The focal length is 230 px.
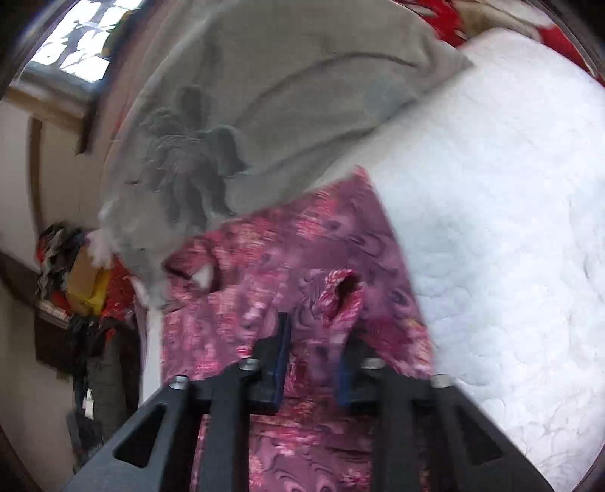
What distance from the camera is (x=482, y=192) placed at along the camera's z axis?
10.4cm

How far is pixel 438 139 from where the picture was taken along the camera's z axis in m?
0.136

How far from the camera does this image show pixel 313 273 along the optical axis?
0.496 ft

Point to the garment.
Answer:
(342, 298)

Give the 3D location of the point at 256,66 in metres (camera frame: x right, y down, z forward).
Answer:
(-0.044, -0.169, 0.149)

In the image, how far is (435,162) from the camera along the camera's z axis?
0.133m

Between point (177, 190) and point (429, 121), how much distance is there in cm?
26.9

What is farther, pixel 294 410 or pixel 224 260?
pixel 224 260

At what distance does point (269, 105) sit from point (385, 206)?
0.134 metres

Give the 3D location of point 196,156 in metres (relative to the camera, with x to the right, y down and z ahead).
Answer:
(-0.116, -0.108, 0.207)

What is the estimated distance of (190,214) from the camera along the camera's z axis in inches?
9.85

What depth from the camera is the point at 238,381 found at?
2.74 inches

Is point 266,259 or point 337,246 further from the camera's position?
point 266,259

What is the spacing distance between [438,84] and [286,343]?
24.1 cm

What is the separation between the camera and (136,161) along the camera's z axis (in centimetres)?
22.0

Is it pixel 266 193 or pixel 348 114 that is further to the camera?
pixel 266 193

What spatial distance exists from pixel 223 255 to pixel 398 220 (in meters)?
0.174

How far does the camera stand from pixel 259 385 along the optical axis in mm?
72
